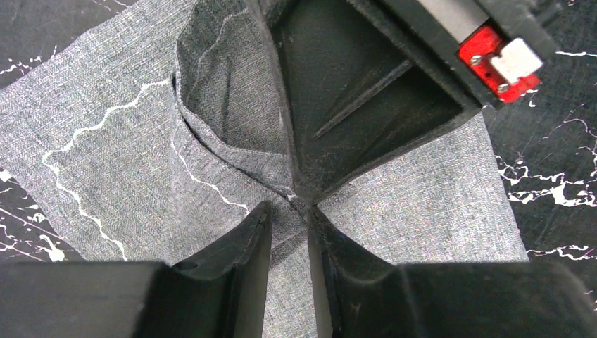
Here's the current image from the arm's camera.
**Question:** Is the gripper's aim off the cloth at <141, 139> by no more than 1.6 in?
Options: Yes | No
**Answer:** No

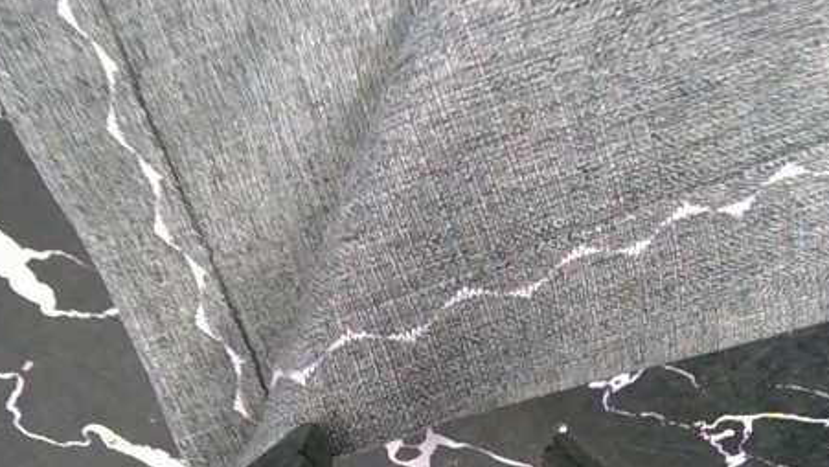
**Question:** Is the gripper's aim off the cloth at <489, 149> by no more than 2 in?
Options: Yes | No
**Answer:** Yes

